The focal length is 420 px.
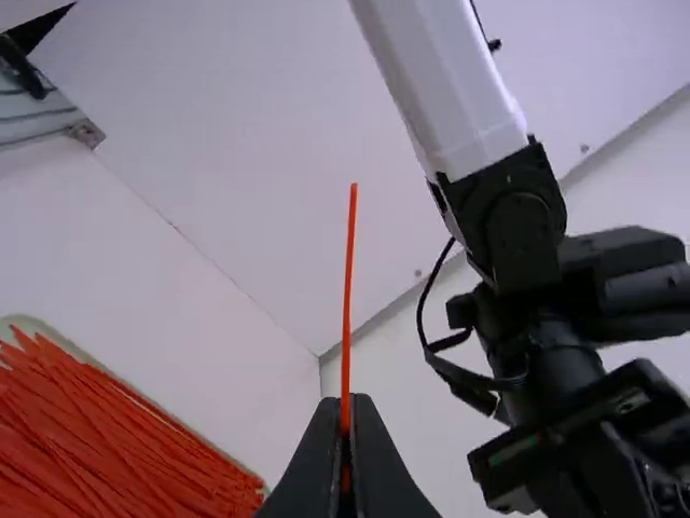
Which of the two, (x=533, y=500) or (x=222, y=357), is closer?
(x=533, y=500)

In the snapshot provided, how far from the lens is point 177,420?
0.494 metres

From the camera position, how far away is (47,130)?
2.034 ft

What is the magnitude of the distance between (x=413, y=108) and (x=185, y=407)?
467 millimetres

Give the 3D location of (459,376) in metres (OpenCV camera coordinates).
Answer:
(0.067, 0.067, 0.251)

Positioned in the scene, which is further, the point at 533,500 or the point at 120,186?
the point at 120,186

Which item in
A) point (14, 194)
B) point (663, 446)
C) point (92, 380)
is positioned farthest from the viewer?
point (14, 194)

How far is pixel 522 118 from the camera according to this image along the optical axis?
22.0 centimetres

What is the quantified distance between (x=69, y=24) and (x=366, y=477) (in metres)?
0.853

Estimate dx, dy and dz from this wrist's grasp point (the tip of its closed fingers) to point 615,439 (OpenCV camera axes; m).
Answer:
(0.112, 0.039, 0.081)

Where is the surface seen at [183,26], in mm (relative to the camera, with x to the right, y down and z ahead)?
(-264, -385, 679)

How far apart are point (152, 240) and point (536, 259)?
2.143 feet

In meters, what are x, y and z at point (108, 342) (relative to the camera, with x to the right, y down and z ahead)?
(-0.279, 0.092, 0.493)

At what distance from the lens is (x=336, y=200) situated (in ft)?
2.720

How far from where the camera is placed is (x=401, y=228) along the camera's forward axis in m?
0.872

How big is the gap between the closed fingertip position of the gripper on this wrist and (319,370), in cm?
88.9

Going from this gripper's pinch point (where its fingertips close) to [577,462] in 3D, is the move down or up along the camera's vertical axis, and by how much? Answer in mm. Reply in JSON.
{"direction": "down", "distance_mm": 51}

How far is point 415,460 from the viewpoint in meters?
0.638

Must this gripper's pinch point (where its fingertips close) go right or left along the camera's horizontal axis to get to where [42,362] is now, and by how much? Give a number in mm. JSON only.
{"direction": "left", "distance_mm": 296}

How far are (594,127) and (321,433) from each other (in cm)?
94.9

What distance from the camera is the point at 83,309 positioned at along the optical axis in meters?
0.495

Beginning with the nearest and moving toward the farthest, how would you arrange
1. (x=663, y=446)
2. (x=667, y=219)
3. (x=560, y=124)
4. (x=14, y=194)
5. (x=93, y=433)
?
(x=663, y=446), (x=93, y=433), (x=14, y=194), (x=667, y=219), (x=560, y=124)

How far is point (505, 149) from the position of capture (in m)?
0.220

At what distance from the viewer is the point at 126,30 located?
2.210 ft

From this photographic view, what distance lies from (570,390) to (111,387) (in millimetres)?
442

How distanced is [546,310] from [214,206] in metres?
0.682

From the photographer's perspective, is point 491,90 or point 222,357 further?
point 222,357
